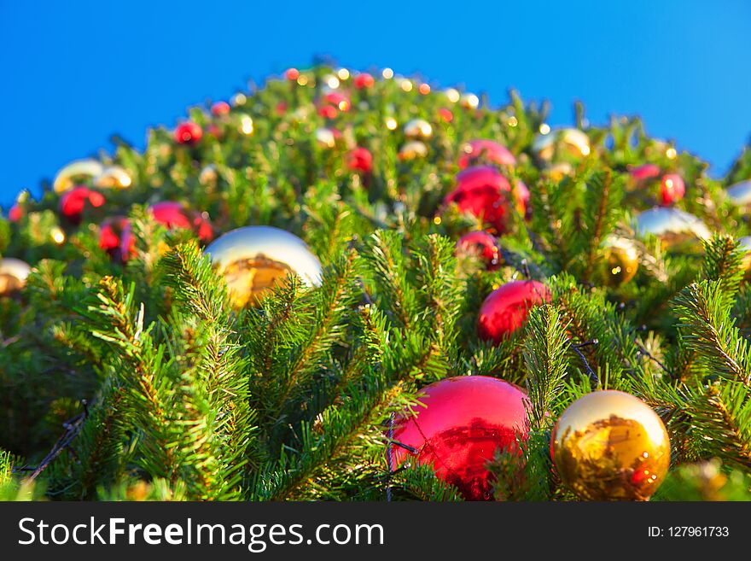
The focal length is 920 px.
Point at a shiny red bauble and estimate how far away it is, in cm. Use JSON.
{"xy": [463, 430], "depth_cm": 91.7}
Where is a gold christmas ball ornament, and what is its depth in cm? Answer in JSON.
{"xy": [261, 261], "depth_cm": 121.3}
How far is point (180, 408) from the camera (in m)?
0.79
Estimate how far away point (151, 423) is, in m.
0.80
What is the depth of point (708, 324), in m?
0.90
